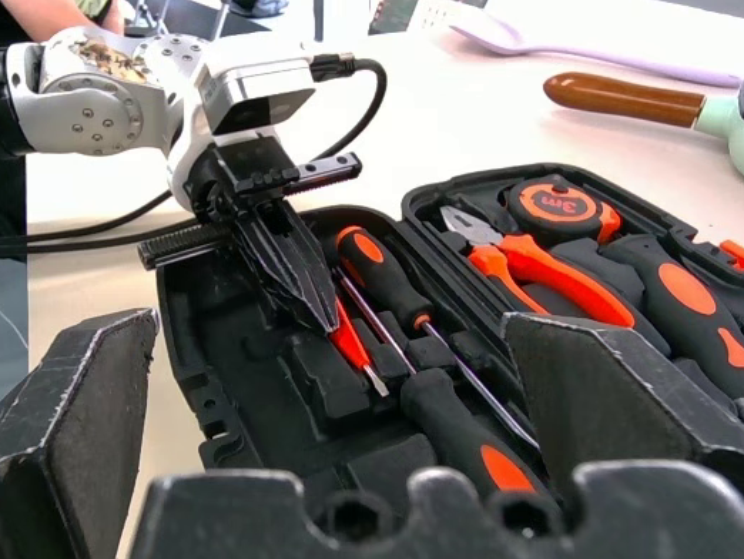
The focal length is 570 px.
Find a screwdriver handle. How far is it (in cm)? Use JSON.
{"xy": [368, 263], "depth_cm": 30.4}
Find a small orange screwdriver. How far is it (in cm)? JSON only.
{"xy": [347, 341], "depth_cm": 26.2}
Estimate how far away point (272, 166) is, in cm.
27.1
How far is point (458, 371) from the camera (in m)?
0.254
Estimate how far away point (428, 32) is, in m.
0.745
